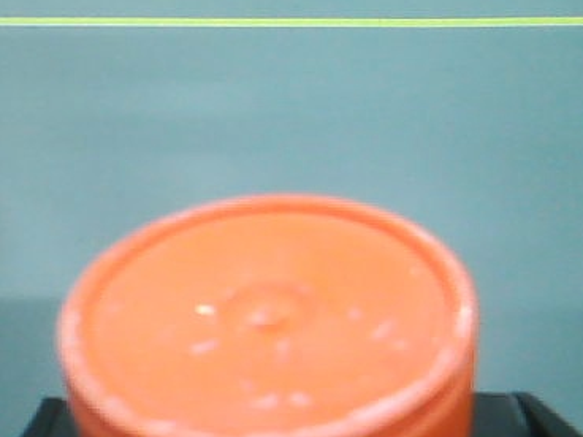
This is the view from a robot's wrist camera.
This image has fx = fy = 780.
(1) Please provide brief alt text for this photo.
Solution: Close view of an orange lid-like object
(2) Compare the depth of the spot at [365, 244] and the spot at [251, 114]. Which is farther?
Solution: The spot at [251, 114]
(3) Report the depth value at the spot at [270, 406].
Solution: 9 centimeters
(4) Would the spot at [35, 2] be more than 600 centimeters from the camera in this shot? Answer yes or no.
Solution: No
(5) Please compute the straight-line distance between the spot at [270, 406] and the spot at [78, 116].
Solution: 213 centimeters
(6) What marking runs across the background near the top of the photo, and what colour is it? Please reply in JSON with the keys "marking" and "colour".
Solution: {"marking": "straight line", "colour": "yellow-green"}
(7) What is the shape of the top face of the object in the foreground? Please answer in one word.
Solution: Round
